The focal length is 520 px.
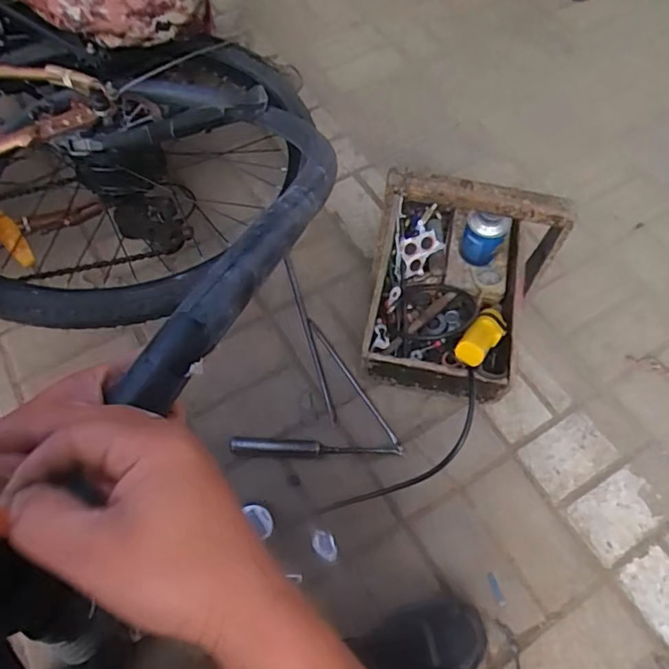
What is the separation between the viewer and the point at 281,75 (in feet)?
3.206

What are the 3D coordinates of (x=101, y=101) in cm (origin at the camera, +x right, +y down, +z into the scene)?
(-34.0, -34.0, 76.1)

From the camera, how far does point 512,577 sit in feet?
2.334

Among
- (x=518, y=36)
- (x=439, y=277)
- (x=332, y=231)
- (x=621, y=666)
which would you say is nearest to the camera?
(x=621, y=666)

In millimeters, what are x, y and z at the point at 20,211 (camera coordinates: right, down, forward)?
(-525, -206, 872)

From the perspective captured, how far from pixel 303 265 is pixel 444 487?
471 millimetres

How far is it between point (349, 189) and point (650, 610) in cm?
84.3

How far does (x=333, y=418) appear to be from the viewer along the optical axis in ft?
2.656

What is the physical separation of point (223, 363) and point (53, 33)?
0.607 m

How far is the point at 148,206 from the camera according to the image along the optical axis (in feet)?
2.948

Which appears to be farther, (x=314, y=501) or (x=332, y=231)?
(x=332, y=231)

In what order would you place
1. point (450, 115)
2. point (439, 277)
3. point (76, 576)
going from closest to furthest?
point (76, 576)
point (439, 277)
point (450, 115)

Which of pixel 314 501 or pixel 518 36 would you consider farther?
pixel 518 36

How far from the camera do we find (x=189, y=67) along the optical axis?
95.5 cm

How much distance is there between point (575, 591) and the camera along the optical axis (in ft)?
2.291

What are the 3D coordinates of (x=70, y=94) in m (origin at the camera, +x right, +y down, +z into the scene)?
(-0.409, -0.372, 0.806)

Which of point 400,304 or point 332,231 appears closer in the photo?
point 400,304

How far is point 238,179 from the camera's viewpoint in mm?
909

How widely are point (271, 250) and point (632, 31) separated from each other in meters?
1.352

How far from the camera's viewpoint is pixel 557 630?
2.211ft

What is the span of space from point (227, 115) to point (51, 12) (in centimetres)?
31.6

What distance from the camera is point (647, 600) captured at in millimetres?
693

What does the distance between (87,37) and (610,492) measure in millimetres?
1038
